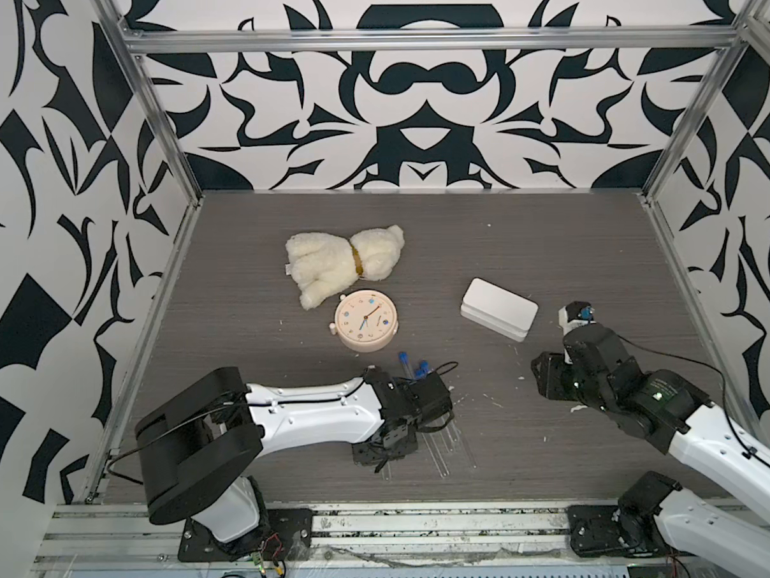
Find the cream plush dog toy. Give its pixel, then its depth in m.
(321, 265), 0.965 m
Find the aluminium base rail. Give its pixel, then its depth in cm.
(68, 535), 76.8 cm
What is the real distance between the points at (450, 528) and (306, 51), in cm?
91.2
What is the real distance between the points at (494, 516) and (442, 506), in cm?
8.5
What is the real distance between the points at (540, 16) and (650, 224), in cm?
60.2
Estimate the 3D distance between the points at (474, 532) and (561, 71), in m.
0.893
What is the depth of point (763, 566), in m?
0.522
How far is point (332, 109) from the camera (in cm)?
109.0
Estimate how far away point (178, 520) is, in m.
0.458
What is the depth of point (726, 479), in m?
0.502
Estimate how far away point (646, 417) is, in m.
0.552
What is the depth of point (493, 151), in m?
1.188
